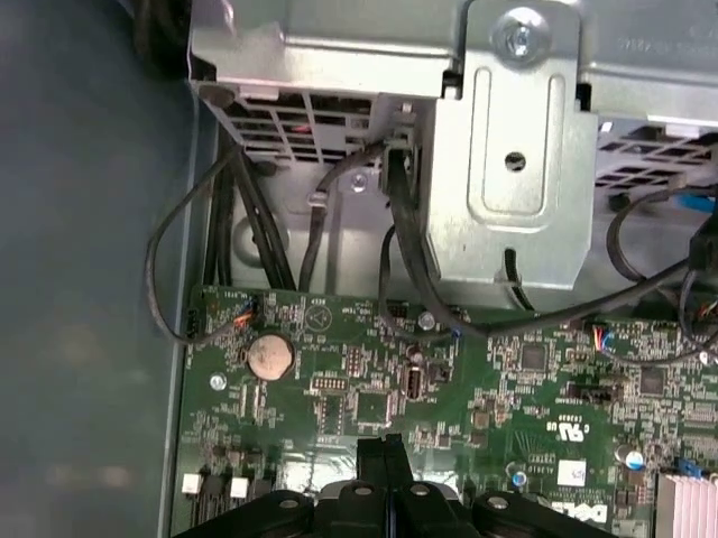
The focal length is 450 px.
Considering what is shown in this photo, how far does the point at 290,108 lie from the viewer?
5.85 inches

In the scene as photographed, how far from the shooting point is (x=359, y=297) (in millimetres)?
209

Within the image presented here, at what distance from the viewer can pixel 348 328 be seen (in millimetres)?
208

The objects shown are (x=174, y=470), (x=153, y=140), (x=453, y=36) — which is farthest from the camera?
(x=174, y=470)

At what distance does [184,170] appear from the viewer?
0.634 ft

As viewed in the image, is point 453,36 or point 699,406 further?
point 699,406

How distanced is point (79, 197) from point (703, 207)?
0.248m

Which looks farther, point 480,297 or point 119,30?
point 480,297

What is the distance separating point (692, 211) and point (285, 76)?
21.9 cm

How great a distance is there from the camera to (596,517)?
0.208m

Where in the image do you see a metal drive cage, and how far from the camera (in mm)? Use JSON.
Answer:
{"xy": [516, 147], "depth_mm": 128}

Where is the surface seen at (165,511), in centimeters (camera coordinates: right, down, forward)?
(-8.6, 10.7, 19.8)

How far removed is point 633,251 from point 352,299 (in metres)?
0.146

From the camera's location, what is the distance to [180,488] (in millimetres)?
202

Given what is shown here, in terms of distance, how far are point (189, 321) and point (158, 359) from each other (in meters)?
0.022

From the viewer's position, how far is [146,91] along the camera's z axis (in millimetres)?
155

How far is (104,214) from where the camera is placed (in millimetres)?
136

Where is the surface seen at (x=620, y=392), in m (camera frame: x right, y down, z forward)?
(0.124, 0.056, 0.208)
